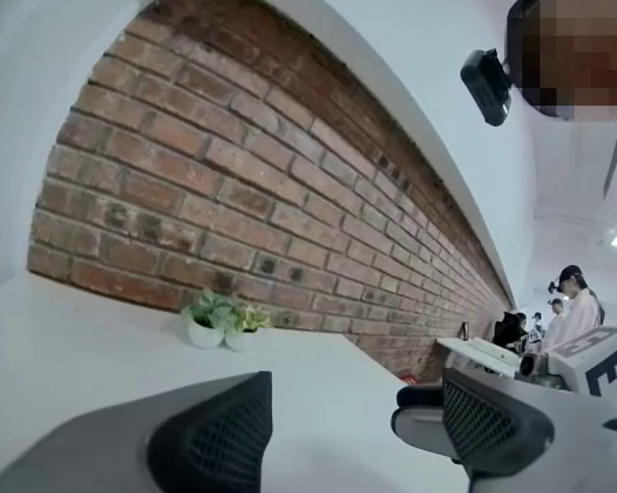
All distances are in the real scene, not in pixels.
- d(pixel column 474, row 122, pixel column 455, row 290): 956 millimeters
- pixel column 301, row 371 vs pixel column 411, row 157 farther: Pixel column 411, row 157
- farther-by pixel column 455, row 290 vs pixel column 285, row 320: 520 millimeters
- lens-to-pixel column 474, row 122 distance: 587 millimeters
